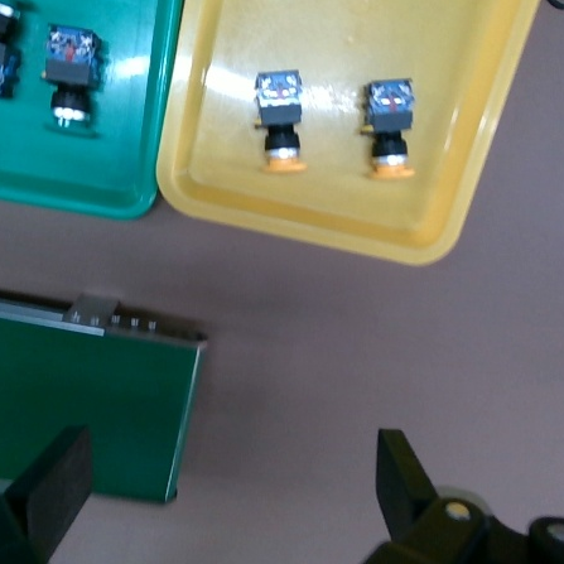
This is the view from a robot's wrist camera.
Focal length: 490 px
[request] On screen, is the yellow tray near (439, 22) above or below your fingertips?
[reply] above
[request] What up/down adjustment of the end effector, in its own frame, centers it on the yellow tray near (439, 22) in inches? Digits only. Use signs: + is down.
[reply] -9.1
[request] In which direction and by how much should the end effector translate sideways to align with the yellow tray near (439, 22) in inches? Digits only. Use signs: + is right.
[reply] 6.1
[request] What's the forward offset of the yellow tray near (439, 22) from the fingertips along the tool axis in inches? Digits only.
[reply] 10.5
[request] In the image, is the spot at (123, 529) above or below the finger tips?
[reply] below
